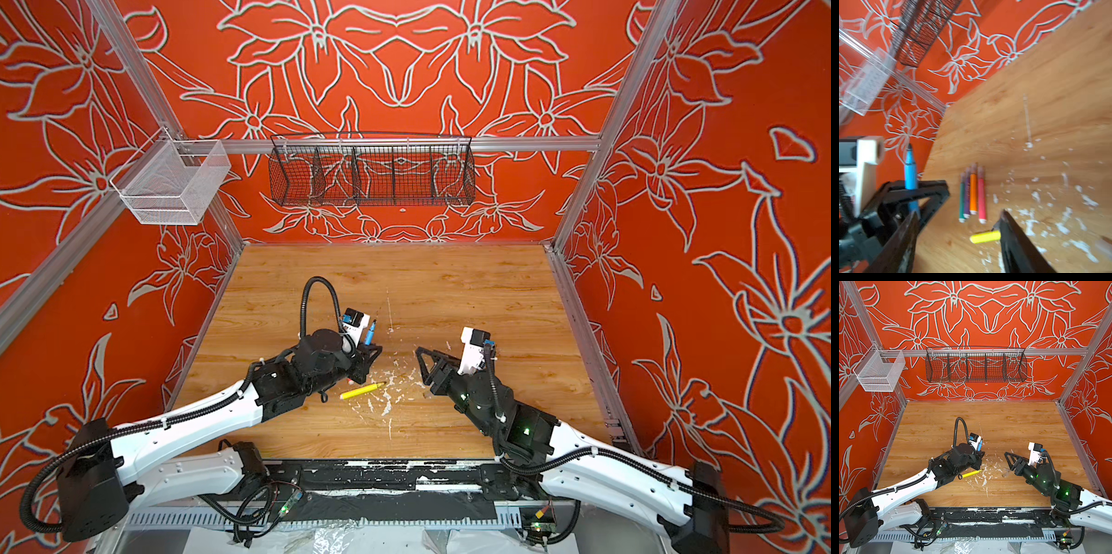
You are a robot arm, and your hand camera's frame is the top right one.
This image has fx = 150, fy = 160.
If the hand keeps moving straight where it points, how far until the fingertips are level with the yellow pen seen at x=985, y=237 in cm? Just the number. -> 12.9
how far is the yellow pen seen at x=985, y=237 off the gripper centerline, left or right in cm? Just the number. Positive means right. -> 5.9
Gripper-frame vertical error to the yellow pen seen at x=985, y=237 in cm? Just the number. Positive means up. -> -23.8
